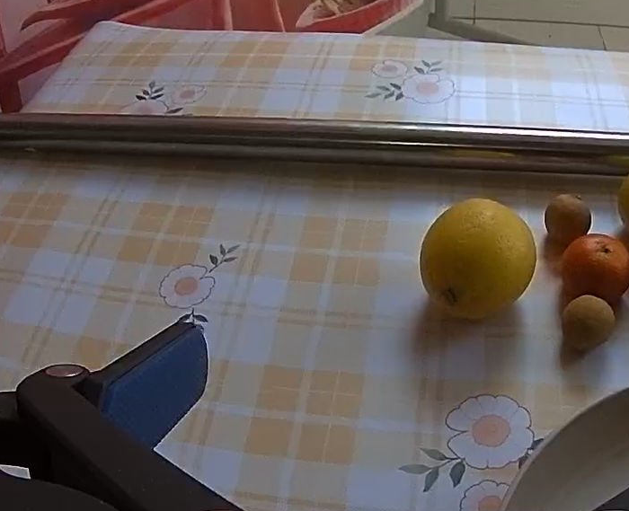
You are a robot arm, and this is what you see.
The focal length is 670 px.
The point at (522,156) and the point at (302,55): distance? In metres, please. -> 0.218
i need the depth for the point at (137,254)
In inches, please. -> 15.3
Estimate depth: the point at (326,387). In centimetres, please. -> 31.8
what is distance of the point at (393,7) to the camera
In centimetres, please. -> 111.7
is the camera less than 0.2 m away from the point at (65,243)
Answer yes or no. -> no
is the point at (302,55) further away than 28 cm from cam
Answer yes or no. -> yes
